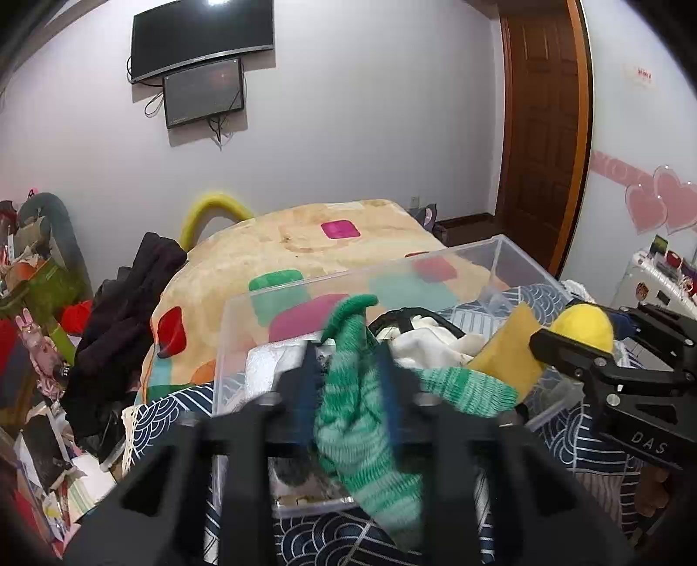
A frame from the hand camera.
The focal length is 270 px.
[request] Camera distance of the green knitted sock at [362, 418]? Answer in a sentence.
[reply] The camera is 0.3 ft from the green knitted sock at [362, 418].
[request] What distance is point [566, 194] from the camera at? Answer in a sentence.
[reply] The camera is 4.2 ft from point [566, 194].
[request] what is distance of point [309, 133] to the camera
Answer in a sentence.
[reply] I'd estimate 4.1 ft.
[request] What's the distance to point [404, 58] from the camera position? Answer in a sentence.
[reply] It's about 3.8 ft away.
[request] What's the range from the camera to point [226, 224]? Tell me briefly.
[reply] Close to 4.3 ft.
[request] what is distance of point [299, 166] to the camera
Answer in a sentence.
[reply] It's about 4.4 ft away.
